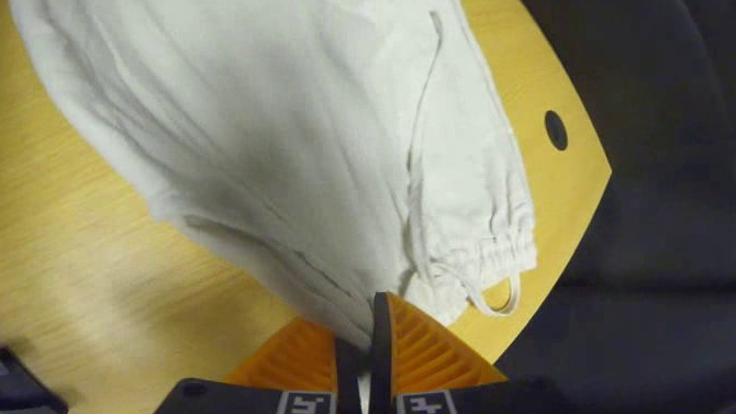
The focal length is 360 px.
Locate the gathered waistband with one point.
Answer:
(489, 253)

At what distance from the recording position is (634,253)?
42.6 cm

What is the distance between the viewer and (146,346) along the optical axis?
14.5 cm

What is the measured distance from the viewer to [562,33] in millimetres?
368

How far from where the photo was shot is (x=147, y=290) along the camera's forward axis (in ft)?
0.49

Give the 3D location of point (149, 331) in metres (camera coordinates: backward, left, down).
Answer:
(-0.147, 0.110, 0.079)

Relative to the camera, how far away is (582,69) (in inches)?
15.19

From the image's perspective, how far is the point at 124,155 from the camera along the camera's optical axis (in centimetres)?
13.6

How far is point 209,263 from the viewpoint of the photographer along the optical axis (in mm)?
168

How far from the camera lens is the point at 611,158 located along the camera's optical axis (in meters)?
0.45

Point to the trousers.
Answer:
[248,60]

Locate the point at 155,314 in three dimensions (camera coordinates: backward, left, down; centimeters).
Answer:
(-15.0, 10.6, 6.8)
